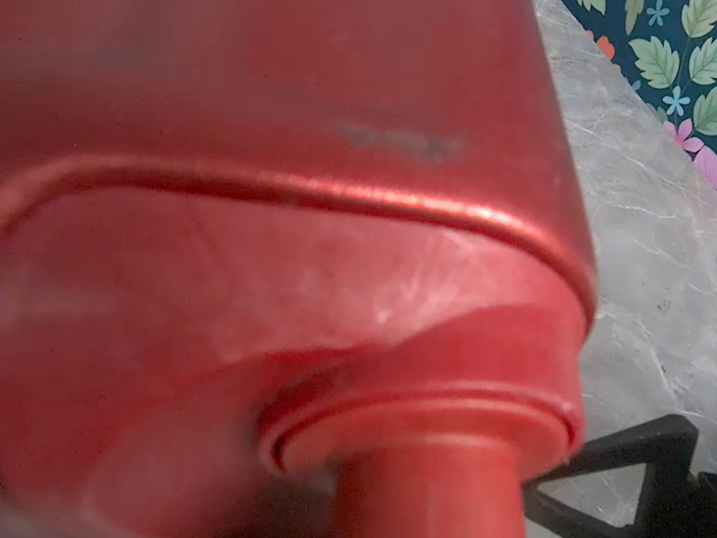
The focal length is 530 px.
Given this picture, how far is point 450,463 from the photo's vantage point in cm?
6.1

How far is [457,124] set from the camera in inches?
2.45

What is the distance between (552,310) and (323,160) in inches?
1.24

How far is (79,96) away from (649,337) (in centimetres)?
44.4

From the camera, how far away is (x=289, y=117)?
0.059 meters

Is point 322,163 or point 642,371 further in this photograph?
point 642,371

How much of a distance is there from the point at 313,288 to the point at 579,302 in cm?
3.4

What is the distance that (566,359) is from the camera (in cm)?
6.2

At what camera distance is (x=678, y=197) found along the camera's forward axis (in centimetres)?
51.1

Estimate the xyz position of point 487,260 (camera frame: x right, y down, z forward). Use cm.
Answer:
(1.5, -0.1, 5.9)

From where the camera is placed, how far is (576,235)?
2.45 inches

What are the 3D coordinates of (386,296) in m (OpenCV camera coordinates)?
(0.003, 0.003, 0.058)

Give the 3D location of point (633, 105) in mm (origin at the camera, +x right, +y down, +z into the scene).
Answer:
(323, -179, 575)

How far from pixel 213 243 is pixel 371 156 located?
0.061 feet

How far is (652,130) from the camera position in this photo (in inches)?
21.99

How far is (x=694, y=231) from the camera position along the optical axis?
19.24 inches

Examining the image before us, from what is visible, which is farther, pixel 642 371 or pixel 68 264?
pixel 642 371

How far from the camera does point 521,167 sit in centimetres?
6.2

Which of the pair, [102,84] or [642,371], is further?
[642,371]

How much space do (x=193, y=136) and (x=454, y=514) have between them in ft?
0.157

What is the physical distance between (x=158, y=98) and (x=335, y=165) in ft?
0.062
